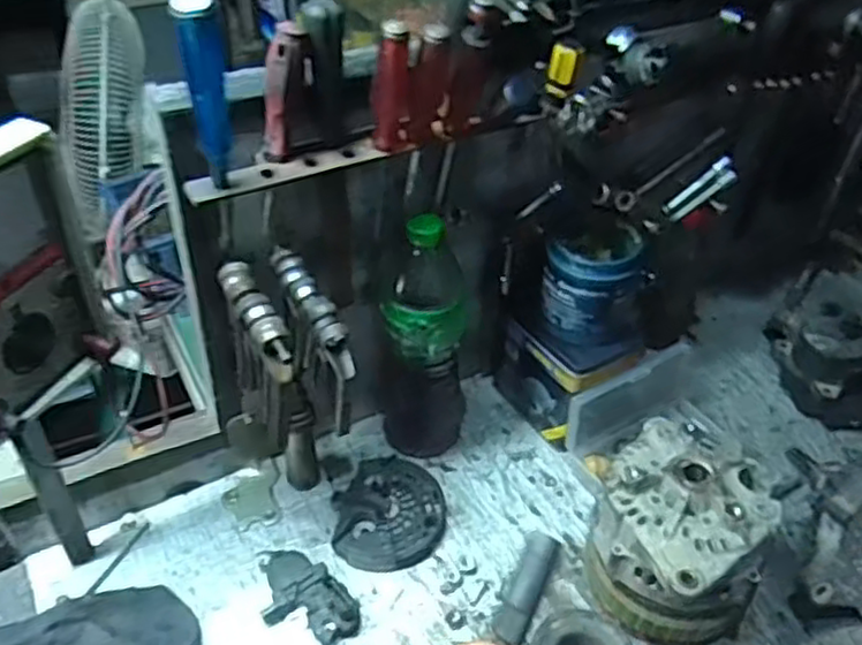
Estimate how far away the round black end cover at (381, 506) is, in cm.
74.4
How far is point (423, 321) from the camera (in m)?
0.700
